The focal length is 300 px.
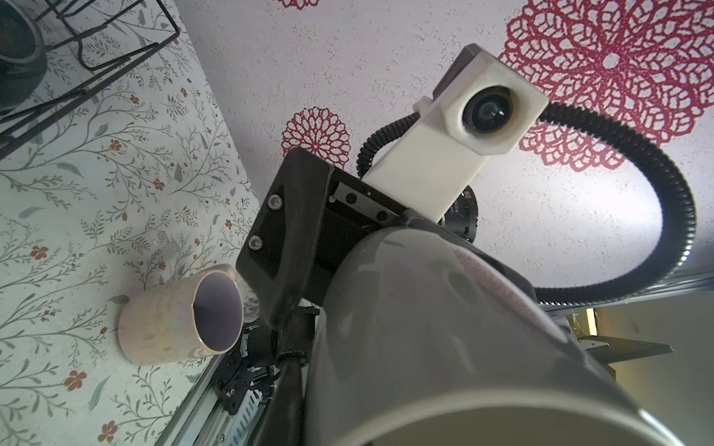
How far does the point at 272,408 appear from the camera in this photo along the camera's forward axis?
72 millimetres

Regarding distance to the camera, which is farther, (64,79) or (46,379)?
(64,79)

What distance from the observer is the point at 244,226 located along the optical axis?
609 mm

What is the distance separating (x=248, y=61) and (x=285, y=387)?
729 mm

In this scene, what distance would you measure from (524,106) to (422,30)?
0.564 metres

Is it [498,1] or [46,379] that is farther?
[498,1]

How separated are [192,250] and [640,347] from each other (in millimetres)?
847

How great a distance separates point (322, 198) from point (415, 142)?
6.3 cm

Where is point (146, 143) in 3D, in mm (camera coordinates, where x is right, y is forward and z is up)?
(-321, 409, 114)

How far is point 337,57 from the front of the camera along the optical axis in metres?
0.632

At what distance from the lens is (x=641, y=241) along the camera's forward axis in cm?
72.6

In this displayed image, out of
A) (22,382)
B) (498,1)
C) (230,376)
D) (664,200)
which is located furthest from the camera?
(498,1)

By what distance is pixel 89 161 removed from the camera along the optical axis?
12.58 inches

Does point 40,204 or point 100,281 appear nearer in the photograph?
point 40,204

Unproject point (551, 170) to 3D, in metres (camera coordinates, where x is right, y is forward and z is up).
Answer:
(0.401, 0.685, 0.105)

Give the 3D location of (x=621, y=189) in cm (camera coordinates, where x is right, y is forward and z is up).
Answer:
(53.0, 68.9, 6.7)

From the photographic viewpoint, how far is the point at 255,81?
26.02 inches

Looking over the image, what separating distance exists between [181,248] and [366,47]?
0.518 m

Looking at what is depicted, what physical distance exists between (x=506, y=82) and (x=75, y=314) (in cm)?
40.7

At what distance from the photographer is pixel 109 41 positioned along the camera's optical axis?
383 millimetres

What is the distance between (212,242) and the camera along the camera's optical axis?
1.643ft

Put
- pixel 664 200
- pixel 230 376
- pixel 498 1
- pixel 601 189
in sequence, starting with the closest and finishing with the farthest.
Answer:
pixel 664 200 → pixel 230 376 → pixel 498 1 → pixel 601 189

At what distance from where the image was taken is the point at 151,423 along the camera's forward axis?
0.330m
